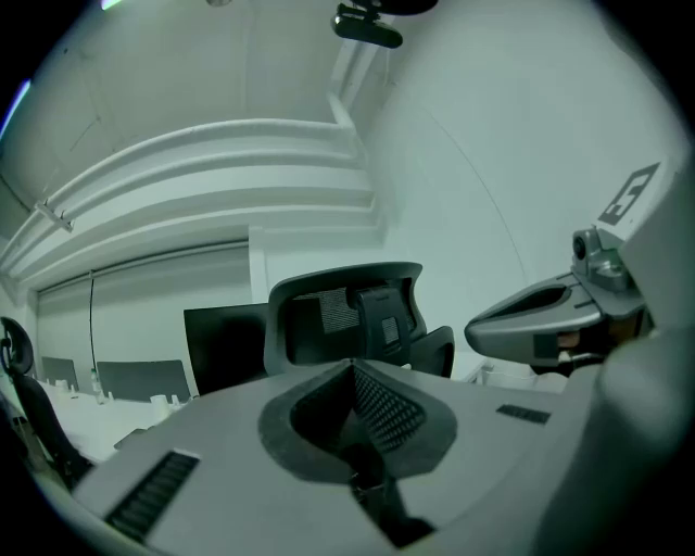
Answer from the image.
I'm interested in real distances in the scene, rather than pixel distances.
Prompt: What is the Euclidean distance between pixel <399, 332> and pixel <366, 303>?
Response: 6.0 cm

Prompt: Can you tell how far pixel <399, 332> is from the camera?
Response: 20.5 cm

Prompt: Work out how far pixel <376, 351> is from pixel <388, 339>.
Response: 2.2 cm

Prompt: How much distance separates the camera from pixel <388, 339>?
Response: 20.0 cm

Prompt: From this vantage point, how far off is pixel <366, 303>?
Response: 20.0 cm

